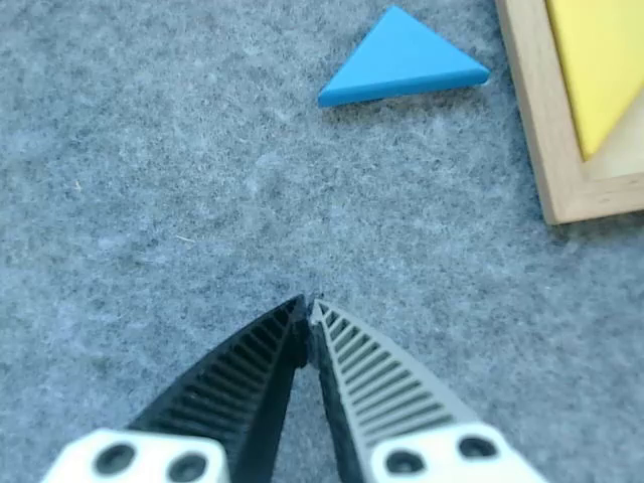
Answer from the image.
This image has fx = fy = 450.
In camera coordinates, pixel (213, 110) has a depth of 140 mm.
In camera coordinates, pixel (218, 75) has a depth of 141 mm.
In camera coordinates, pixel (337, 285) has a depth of 132 mm.
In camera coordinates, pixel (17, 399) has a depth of 141 mm.
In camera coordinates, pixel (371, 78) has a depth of 127 mm.
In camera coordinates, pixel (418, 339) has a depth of 128 mm.
